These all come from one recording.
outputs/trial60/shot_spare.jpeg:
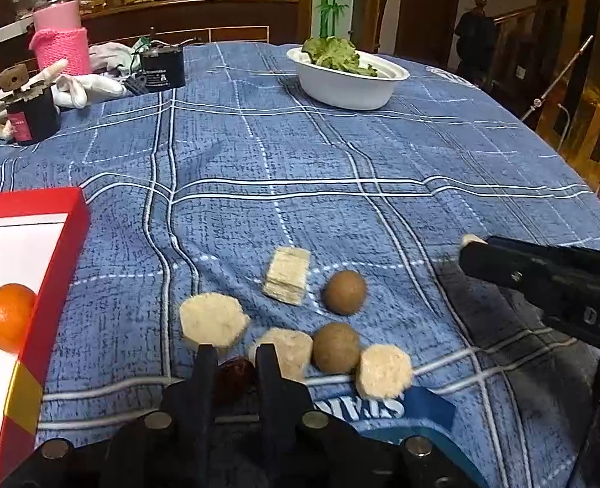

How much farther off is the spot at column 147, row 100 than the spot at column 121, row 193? 5.2 in
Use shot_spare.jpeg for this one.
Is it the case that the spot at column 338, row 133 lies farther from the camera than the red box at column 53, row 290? Yes
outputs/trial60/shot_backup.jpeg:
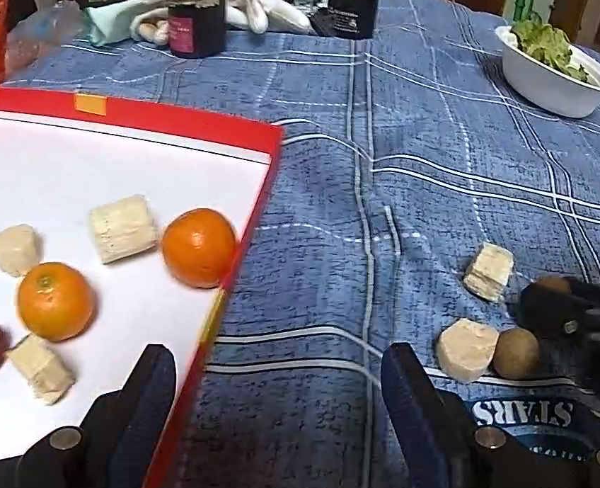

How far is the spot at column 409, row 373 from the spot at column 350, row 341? 3.1 in
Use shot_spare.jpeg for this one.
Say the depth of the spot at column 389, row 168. 11.2 in
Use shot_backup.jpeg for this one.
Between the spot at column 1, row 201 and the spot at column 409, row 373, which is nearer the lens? The spot at column 409, row 373
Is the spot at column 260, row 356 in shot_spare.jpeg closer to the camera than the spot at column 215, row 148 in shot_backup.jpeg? Yes
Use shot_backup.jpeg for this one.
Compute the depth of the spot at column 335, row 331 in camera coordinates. 7.2 in
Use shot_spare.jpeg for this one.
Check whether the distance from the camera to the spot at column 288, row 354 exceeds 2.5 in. Yes
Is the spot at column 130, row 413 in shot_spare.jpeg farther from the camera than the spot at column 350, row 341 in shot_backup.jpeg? No
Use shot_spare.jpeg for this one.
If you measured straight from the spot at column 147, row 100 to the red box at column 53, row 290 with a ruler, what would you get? 10.5 in
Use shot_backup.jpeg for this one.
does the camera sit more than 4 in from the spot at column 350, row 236 Yes
